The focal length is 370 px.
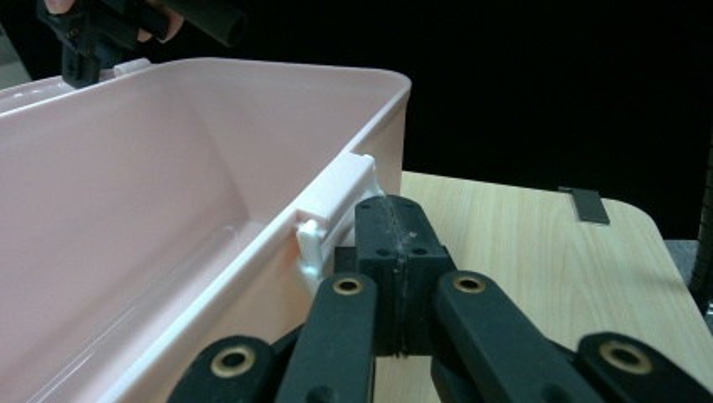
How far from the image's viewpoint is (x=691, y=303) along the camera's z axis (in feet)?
0.706

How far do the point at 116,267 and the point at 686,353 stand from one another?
0.321 m

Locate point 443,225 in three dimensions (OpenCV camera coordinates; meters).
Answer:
(0.068, 0.019, 0.281)

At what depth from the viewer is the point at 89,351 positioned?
0.199 m

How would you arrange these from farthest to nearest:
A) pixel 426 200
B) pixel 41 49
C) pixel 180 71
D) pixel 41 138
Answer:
pixel 41 49, pixel 426 200, pixel 180 71, pixel 41 138

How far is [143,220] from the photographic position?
230 mm

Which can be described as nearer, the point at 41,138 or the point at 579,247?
the point at 41,138

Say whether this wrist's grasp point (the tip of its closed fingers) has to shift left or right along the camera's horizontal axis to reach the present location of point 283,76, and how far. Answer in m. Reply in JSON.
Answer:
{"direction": "left", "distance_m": 0.053}

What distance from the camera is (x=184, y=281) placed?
0.241 metres

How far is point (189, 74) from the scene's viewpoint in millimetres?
238

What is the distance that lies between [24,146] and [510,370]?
21.6 centimetres

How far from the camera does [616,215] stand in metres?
0.284

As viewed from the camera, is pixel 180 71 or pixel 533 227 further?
pixel 533 227

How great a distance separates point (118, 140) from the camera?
20.8 cm

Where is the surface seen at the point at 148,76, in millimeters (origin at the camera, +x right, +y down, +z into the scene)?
(-124, -75, 218)

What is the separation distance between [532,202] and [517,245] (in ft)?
0.201

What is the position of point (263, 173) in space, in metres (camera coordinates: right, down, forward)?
(-0.067, -0.020, 0.268)

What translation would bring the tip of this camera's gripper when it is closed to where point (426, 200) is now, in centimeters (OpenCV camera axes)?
(5.0, -0.7, 19.8)

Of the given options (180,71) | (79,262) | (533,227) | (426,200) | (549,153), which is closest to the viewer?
(79,262)

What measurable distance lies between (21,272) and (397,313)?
0.639ft

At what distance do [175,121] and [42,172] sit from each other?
0.082 meters

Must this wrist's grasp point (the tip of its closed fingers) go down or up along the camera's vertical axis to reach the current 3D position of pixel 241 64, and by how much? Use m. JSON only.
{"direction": "up", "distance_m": 0.091}

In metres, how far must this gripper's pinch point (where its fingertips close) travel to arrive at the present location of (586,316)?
0.169

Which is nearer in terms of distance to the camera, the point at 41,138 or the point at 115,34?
the point at 41,138

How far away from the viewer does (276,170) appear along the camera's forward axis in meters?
0.262

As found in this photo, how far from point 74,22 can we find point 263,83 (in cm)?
12.4

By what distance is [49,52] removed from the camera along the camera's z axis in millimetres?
1037
